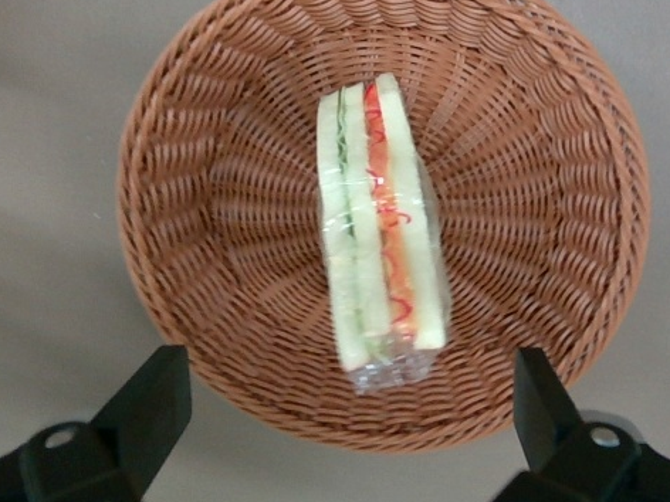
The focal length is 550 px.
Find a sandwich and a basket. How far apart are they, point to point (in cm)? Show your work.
Sandwich: at (381, 230), depth ≈ 25.5 cm
Basket: at (223, 115), depth ≈ 33.1 cm
Gap across the image ≈ 11.5 cm
Depth gap = 33.1 − 25.5 = 7.6 cm
Total distance = √(gap across the image² + depth gap²) = √(11.5² + 7.6²) = 13.8 cm
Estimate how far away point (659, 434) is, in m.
0.392
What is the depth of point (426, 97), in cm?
32.0
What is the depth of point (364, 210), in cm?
26.1
